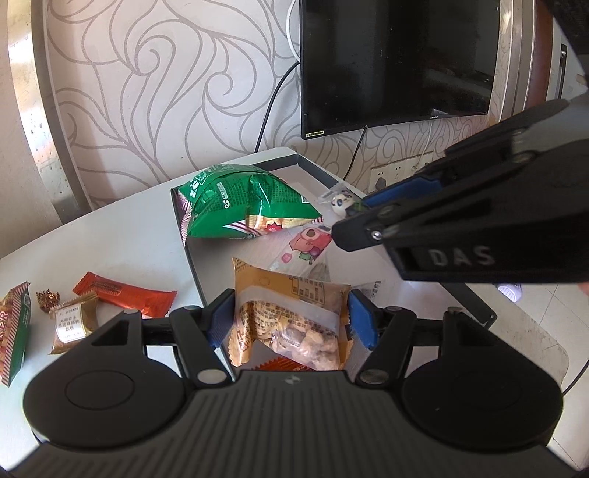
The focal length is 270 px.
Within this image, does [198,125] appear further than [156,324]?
Yes

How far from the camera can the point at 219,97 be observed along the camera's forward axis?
47.1cm

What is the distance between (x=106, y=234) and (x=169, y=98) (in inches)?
10.83

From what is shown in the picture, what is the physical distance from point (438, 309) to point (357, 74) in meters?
0.488

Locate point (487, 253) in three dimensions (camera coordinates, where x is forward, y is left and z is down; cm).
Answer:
(5.4, -4.7, 0.5)

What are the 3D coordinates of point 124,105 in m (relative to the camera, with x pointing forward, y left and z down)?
(0.381, 0.300, -0.222)

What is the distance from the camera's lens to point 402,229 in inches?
3.29

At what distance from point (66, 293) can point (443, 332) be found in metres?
0.337

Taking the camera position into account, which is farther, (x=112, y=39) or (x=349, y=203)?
(x=112, y=39)

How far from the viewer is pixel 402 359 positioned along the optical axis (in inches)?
2.57

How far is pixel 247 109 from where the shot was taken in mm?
515

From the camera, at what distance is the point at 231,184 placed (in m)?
0.234

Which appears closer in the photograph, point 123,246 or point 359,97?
point 123,246

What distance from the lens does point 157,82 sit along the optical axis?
0.393 meters

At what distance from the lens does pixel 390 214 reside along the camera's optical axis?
0.350ft

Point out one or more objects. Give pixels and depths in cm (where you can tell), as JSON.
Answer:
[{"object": "dark-rimmed box", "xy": [191, 254]}, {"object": "orange snack packet", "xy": [291, 313], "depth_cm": 12.2}]

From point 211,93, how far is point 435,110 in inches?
24.90

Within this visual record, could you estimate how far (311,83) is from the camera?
0.460 m
